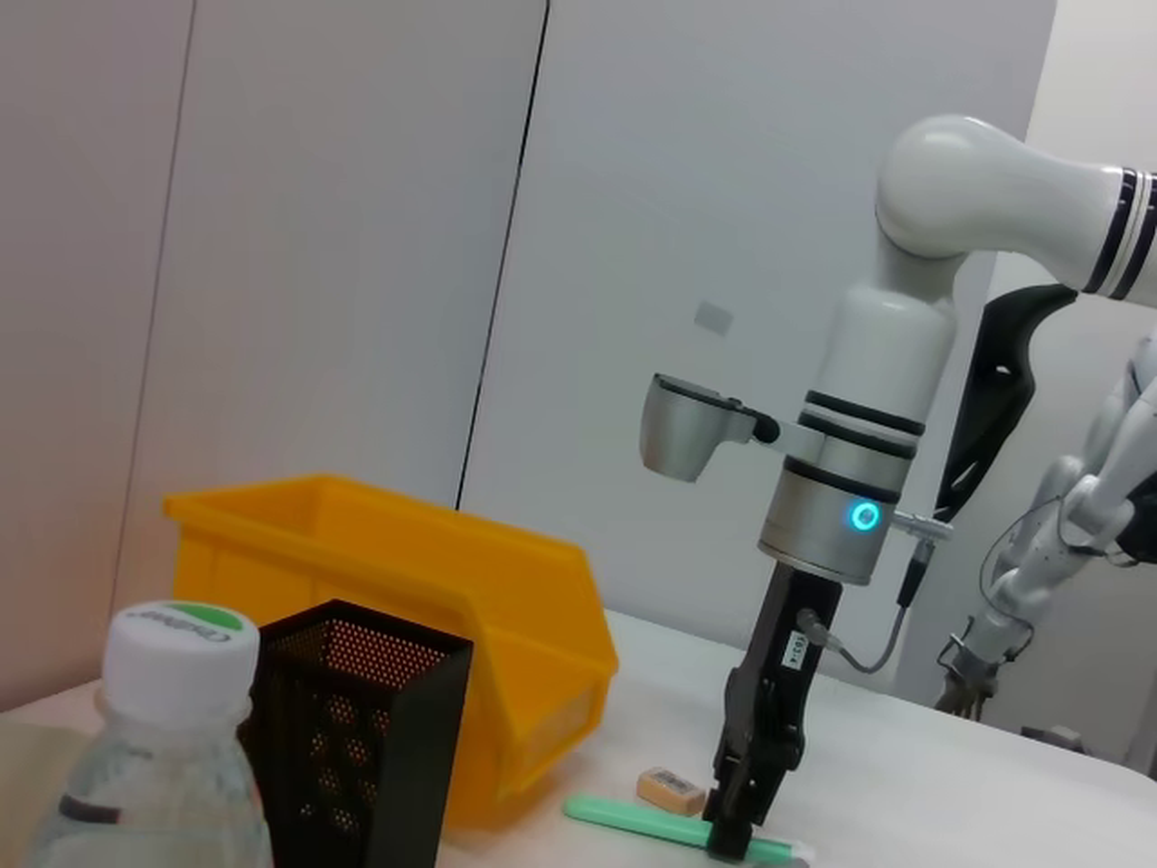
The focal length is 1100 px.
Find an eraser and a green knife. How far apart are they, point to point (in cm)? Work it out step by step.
Eraser: pixel (671, 789), depth ≈ 59.3 cm
Green knife: pixel (626, 820), depth ≈ 56.6 cm
Gap in the image plane ≈ 2.7 cm
Depth gap = 59.3 − 56.6 = 2.7 cm
Distance = √(gap in the image plane² + depth gap²) = √(2.7² + 2.7²) = 3.8 cm
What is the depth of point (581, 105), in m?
0.950
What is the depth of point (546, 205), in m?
0.966
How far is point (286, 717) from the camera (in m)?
0.419
